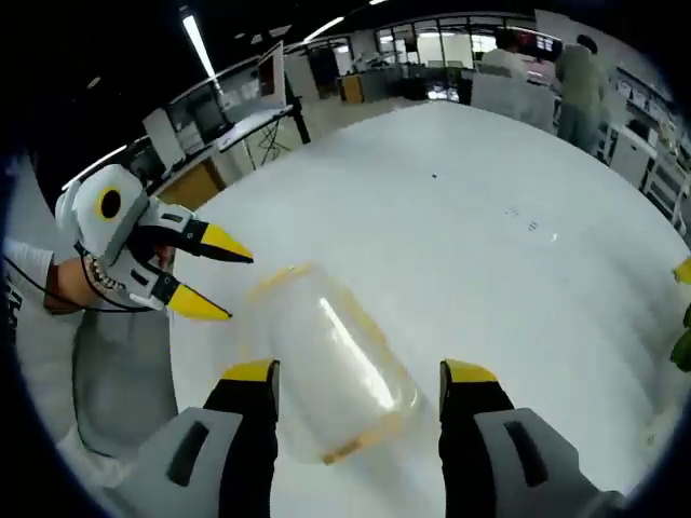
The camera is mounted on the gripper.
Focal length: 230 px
How far off is the container at (329,356) from whoever took this picture, in centimetres? A rough figure will do. Just the number.
24
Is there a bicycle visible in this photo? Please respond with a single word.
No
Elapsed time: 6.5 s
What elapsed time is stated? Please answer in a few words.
6.5 s
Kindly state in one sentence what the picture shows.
The picture shows yellow-tipped grippers around a clear plastic container on a white table in an indoor workspace.
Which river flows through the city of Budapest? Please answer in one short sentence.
The Danube flows through Budapest.
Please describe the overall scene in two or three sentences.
A transparent rectangular container with yellowish edges rests on a white table, with yellow-tipped gripper jaws at the bottom of the view and a second, similar gripper to the left. Behind the table is a large indoor workspace with desks, equipment and ceiling lights. Two people are visible in the background at the upper right.
